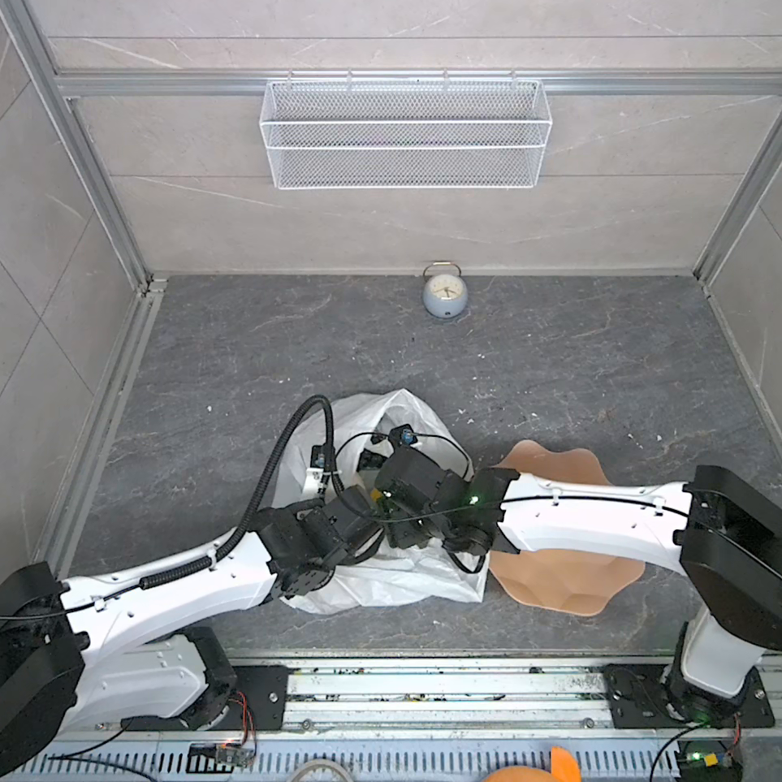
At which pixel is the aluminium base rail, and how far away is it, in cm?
(344, 721), 74.5 cm
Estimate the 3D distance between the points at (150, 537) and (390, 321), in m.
0.551
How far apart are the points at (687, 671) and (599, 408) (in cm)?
46.2
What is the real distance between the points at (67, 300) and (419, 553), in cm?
71.9
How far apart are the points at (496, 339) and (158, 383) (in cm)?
62.9
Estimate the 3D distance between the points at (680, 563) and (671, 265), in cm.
94.6
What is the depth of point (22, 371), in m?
0.878
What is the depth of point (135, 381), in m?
1.071
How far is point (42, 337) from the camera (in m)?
0.939
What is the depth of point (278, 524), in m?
0.604
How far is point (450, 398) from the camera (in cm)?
104.2
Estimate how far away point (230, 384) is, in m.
1.064
